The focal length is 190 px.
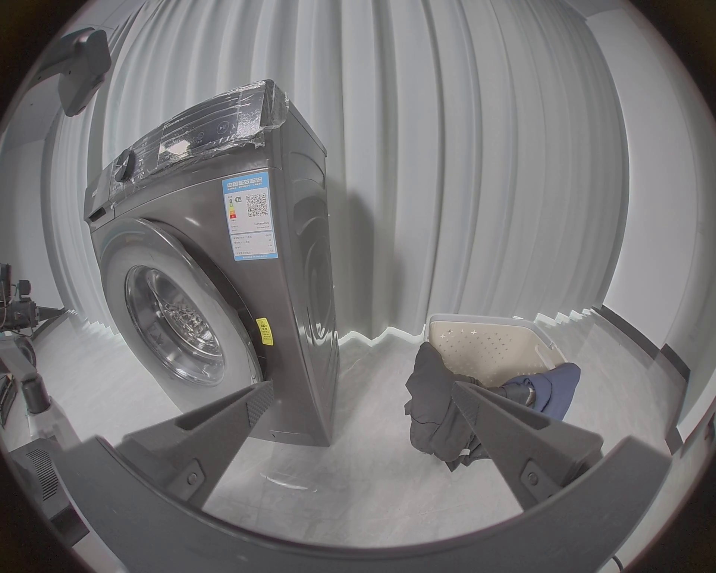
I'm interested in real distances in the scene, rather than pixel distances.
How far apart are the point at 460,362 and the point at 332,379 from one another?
444 mm

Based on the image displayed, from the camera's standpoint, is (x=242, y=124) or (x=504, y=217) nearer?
(x=242, y=124)

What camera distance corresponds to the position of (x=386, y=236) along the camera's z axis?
807 millimetres

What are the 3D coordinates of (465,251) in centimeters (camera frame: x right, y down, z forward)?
(47.0, -15.1, 78.2)

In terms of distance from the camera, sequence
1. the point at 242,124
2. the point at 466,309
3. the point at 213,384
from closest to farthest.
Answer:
the point at 242,124, the point at 213,384, the point at 466,309

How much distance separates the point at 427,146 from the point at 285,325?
78.1 centimetres

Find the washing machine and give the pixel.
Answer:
(215, 283)

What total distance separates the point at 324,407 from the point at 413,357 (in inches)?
21.36

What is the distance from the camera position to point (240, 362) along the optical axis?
0.272 m

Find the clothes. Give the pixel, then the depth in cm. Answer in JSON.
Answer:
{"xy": [437, 410], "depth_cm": 33.5}

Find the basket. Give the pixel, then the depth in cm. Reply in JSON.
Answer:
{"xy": [493, 348], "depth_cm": 55.1}

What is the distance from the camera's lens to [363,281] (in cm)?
87.5

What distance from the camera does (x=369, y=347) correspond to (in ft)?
3.083

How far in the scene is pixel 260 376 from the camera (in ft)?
0.922

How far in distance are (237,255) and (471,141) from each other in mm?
891

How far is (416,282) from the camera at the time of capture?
87.1 cm

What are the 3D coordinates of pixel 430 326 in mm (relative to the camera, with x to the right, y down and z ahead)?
(214, 123, 550)

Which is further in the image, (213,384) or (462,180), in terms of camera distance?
(462,180)

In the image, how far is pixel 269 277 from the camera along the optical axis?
0.830 feet

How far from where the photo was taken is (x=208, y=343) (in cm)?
41.8
